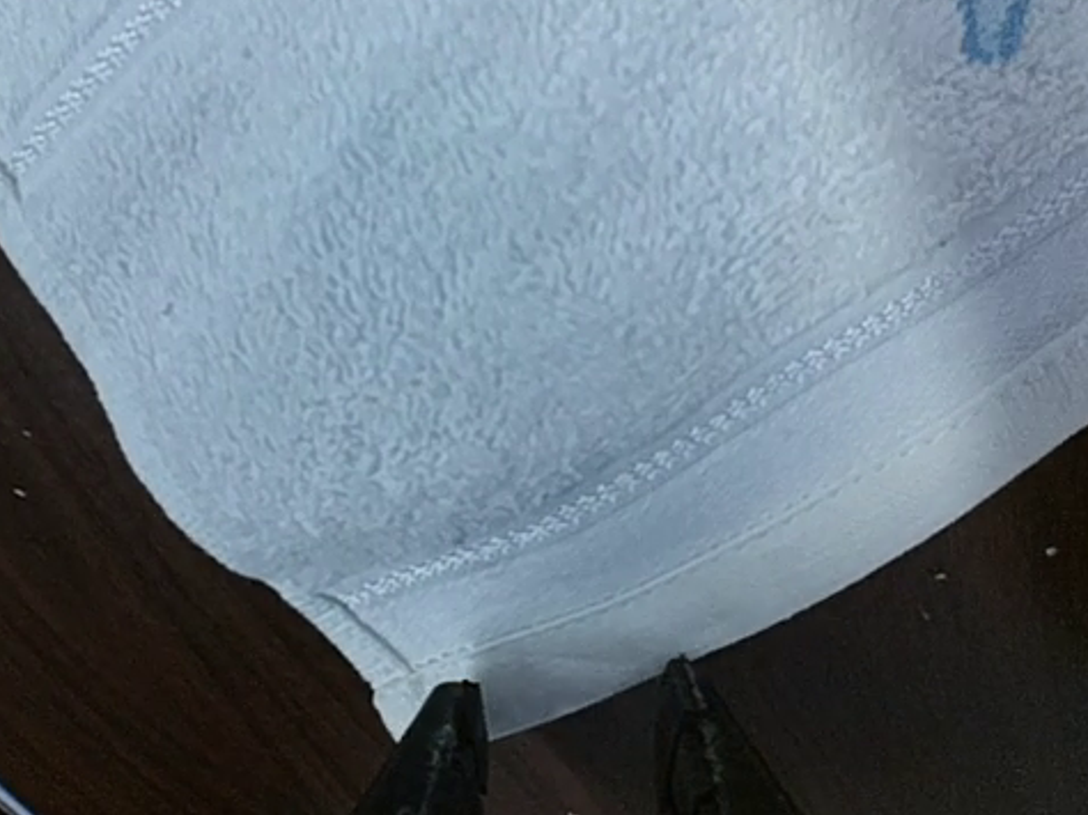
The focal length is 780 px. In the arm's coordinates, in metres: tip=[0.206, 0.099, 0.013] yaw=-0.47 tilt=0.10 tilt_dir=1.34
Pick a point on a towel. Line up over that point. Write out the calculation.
Towel: at (572, 191)
Where the gripper would land: (573, 673)
Offset right in the image ≈ 0.001 m
Offset up in the image ≈ 0.067 m
Image right, in the arm's axes = (cos(yaw), sin(yaw)) = (cos(-0.47), sin(-0.47)) = (0.892, -0.453)
Image up, in the arm's axes = (-sin(yaw), cos(yaw)) = (0.453, 0.892)
Move = offset right × image right + offset up × image up = 0.001 × (0.892, -0.453) + 0.067 × (0.453, 0.892) = (0.031, 0.059) m
New position = tip + move = (0.206, 0.099) + (0.031, 0.059) = (0.237, 0.158) m
Length of the move = √(0.031² + 0.059²) = 0.067 m
Lined up before the move (within 0.02 m)? 0.067 ≥ 0.02, so no
